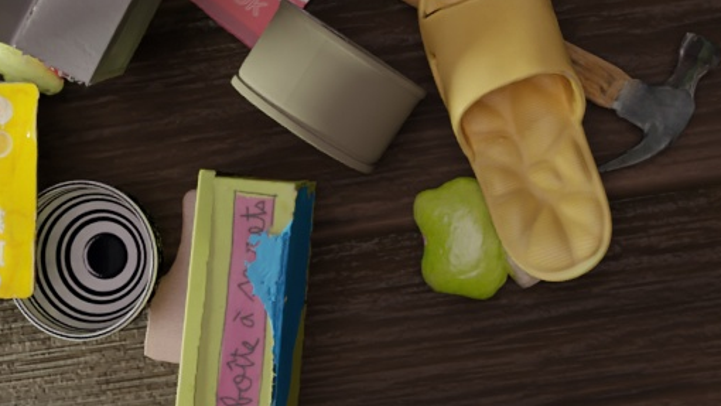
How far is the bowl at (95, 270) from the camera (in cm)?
100.6
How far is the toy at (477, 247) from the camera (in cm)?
97.3
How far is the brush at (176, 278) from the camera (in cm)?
102.3
